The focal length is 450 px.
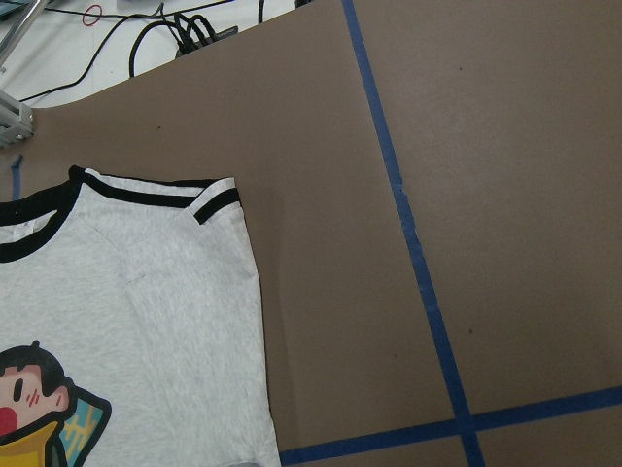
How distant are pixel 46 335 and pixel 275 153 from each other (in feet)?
0.895

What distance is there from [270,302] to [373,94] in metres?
0.201

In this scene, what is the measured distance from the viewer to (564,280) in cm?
30.4

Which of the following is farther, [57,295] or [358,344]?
[57,295]

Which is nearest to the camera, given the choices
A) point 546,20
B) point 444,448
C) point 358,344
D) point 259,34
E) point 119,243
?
point 444,448

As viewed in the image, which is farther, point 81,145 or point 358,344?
point 81,145

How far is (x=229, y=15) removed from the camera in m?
0.628

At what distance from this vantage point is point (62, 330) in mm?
414

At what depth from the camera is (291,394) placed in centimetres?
33.5

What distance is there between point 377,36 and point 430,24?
0.155 feet

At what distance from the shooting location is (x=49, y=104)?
2.264 feet

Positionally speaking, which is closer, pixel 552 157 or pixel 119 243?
pixel 552 157

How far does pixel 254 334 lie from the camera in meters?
0.347

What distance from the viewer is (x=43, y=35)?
0.750 metres

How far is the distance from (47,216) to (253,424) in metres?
0.314

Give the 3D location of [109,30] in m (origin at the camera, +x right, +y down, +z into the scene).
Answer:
(-0.318, -0.315, 0.702)

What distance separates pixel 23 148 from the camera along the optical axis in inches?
20.07

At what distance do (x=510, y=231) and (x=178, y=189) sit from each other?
0.945 feet

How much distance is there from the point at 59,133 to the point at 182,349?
0.303 meters

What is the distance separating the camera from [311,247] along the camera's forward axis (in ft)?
1.206

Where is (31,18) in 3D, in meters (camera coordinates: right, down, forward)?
(-0.442, -0.335, 0.703)

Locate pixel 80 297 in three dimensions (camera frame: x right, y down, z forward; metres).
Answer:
(-0.217, 0.061, 0.421)

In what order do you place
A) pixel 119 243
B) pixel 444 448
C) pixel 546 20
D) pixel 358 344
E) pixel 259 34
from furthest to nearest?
pixel 259 34 > pixel 119 243 > pixel 546 20 > pixel 358 344 > pixel 444 448
